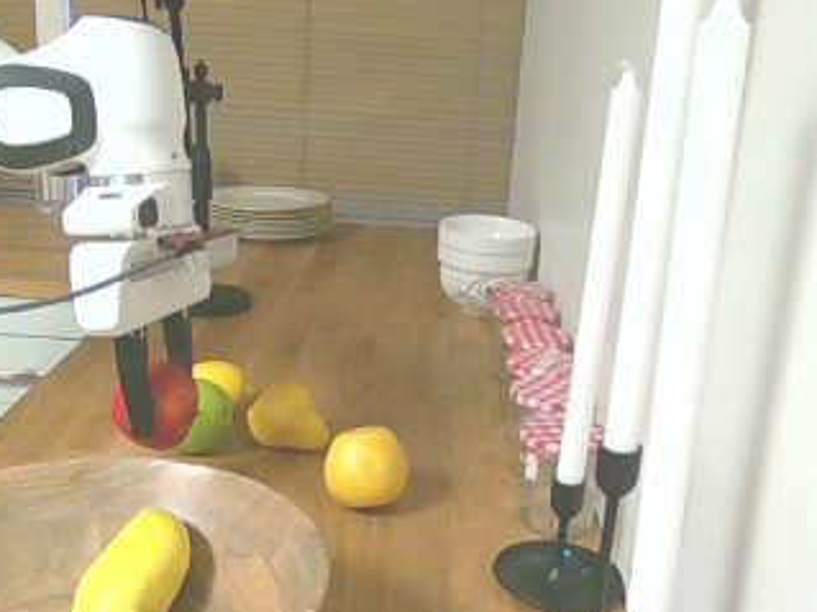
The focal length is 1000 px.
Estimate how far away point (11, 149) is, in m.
0.796
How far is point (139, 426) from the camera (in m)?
0.858
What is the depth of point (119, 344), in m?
0.831
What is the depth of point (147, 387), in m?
0.843
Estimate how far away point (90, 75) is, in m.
0.800
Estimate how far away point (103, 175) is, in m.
0.822
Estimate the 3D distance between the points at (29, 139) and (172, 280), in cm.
16.6
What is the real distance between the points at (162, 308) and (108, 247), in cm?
9.5
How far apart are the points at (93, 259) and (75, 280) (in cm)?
2.2
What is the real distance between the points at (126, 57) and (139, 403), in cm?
28.3
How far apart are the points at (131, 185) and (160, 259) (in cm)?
7.3
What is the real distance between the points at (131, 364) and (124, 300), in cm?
6.9
